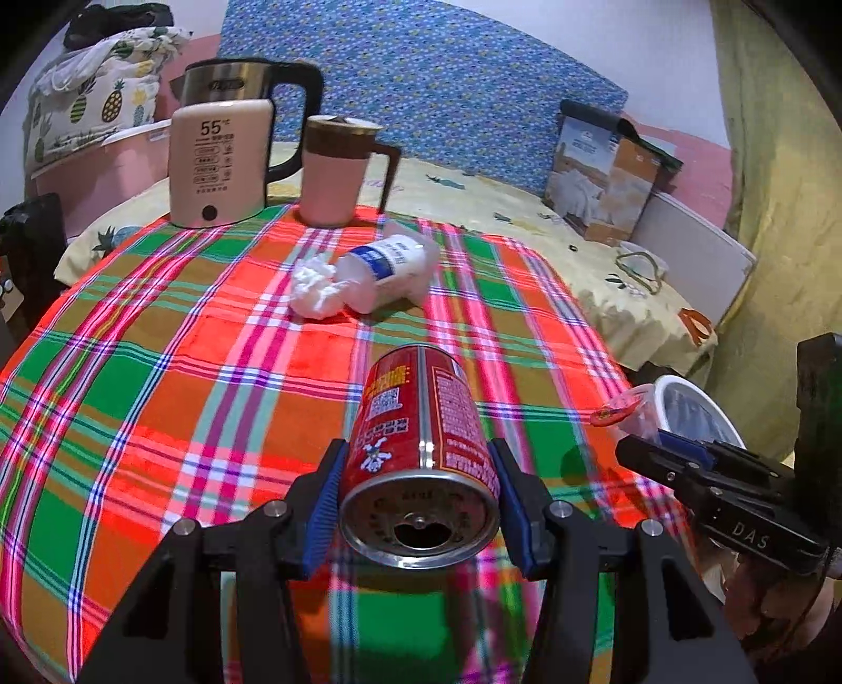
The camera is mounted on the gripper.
Of the red drink can at 421,448 and the tipped white yogurt cup at 392,268, which one is farther from the camera?
tipped white yogurt cup
Could you tell me the width of the red drink can at 421,448 (cm)? No need to be exact.
4
Work out whether the pink mug at 337,168 or the plaid tablecloth at 157,395 is the more distant one.
pink mug
I need to know which of the crumpled white tissue at 315,287 and the kettle at 221,157 is farther from the camera.
kettle
